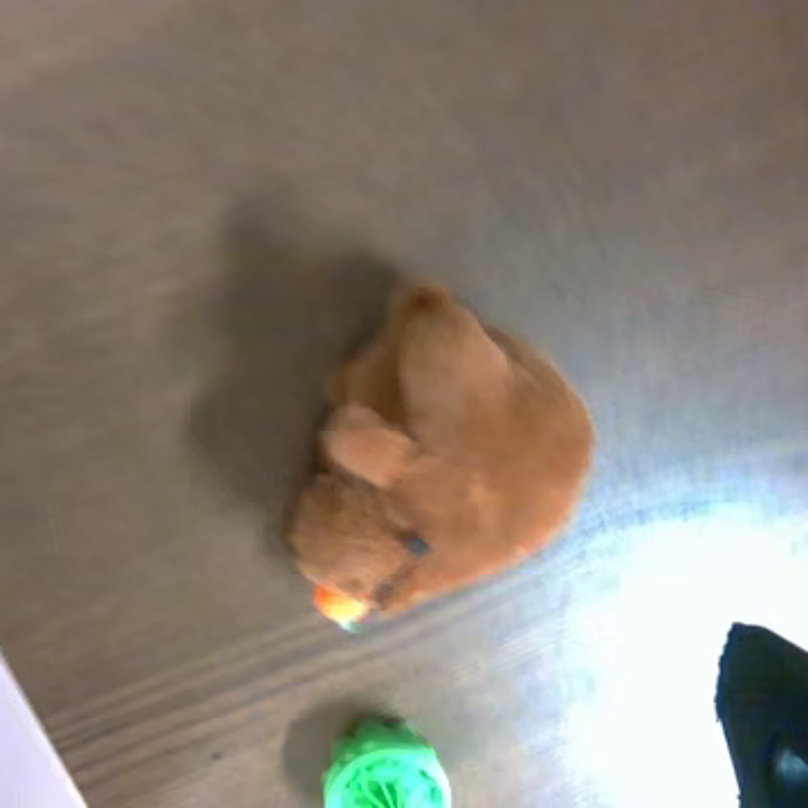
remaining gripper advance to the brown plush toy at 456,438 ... 5.0 in.
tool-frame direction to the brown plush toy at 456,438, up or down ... Down.
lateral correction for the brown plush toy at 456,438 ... Right.
